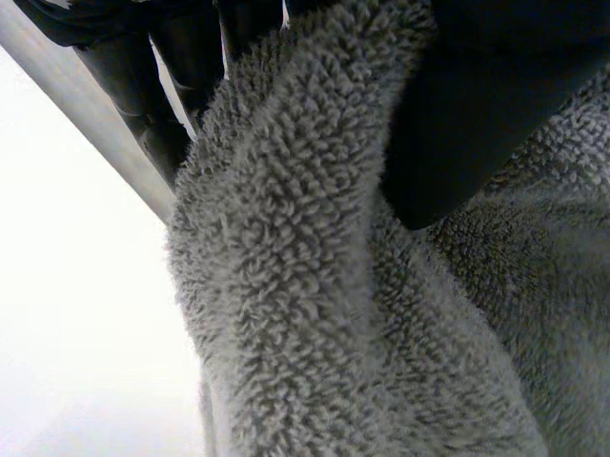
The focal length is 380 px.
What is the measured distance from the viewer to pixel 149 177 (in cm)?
48.0
